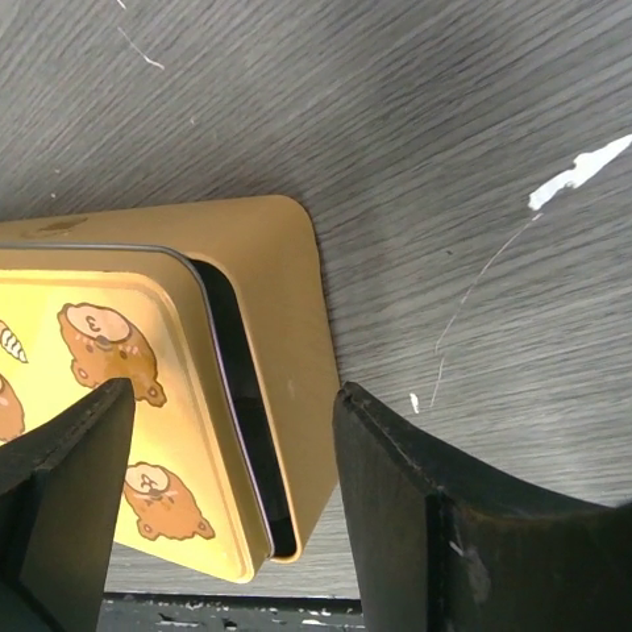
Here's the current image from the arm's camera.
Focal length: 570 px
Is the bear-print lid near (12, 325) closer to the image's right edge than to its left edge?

no

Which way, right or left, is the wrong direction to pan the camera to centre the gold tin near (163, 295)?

right

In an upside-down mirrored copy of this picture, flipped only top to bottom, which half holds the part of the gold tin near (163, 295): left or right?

left

